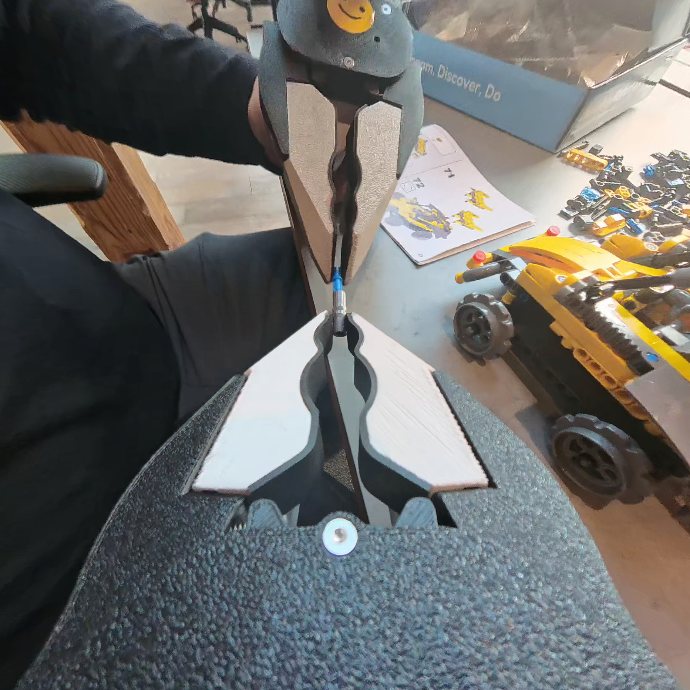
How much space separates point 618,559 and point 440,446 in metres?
0.134

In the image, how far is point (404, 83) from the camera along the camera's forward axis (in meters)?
0.168

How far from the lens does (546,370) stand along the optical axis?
160 millimetres

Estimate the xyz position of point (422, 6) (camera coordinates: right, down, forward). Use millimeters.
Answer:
(96, -419, 374)

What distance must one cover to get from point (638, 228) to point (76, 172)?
0.558 meters

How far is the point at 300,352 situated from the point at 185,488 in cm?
5.4

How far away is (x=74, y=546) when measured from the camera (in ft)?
0.566

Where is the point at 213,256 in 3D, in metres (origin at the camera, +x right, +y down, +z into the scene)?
(-0.168, -0.111, 0.378)

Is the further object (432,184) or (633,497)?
(432,184)

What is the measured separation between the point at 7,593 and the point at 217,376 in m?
0.180

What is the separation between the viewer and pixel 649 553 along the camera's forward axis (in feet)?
0.441

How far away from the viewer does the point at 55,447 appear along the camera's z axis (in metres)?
0.162

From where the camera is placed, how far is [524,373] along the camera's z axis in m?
0.182

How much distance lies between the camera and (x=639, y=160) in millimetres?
327

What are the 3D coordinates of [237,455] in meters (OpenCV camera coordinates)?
(-0.025, 0.026, 0.069)

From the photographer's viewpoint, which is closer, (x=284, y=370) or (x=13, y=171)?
(x=284, y=370)

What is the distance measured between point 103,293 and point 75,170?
21.8 cm

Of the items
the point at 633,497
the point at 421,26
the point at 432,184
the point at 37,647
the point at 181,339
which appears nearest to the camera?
the point at 633,497

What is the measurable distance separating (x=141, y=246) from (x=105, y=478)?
932mm

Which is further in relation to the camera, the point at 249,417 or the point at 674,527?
the point at 674,527

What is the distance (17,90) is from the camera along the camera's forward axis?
9.82 inches

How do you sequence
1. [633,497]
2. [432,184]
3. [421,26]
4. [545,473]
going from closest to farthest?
[545,473] < [633,497] < [432,184] < [421,26]

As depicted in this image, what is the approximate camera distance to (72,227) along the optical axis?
1271 millimetres
